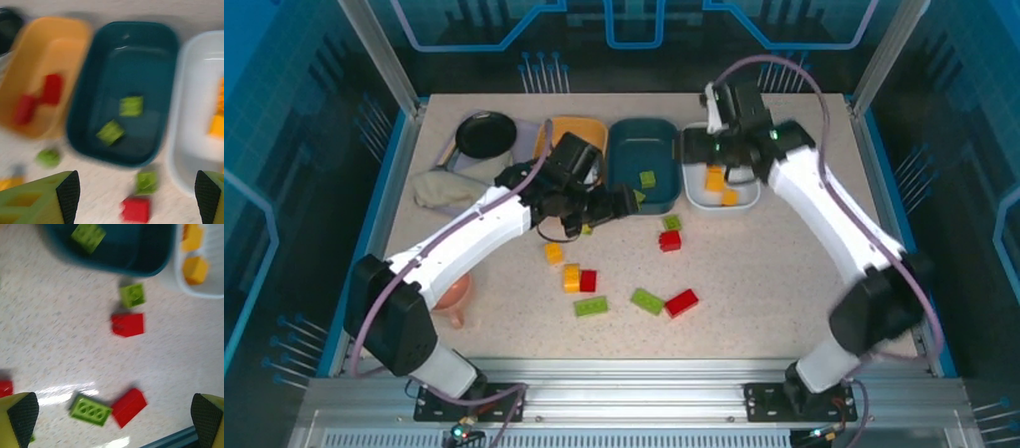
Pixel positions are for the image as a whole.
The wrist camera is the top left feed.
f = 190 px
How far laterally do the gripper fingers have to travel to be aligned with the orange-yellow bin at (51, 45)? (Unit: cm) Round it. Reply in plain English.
Around 20 cm to the left.
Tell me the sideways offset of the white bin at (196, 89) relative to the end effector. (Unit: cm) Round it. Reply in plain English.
11 cm to the right, more or less.
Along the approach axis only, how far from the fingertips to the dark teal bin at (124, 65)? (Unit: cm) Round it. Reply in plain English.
32 cm along the approach axis.
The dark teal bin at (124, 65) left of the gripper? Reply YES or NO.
YES.
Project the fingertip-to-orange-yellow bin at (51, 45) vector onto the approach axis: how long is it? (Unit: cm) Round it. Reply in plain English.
39 cm.
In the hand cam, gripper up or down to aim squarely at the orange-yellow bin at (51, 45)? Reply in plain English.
In the picture, up.
